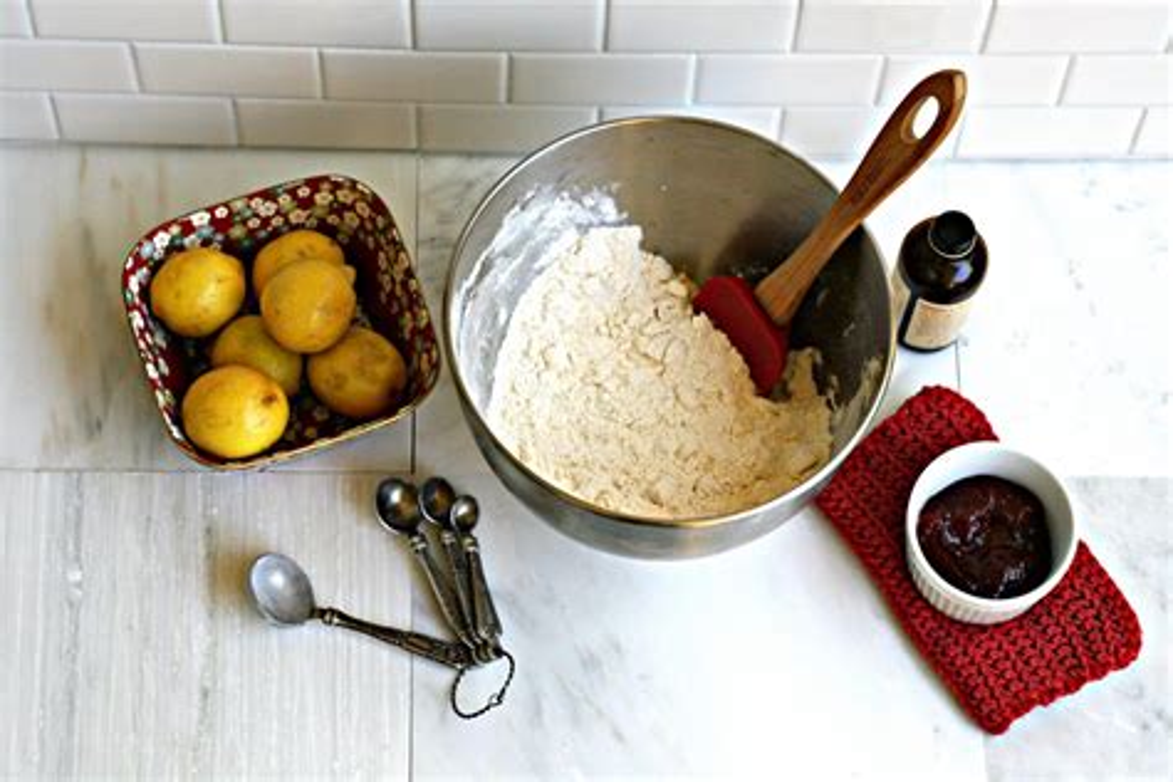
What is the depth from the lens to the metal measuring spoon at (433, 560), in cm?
111.3
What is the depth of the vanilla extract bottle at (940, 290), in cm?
113.9
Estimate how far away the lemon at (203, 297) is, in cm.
111.0
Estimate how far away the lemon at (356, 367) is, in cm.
110.6
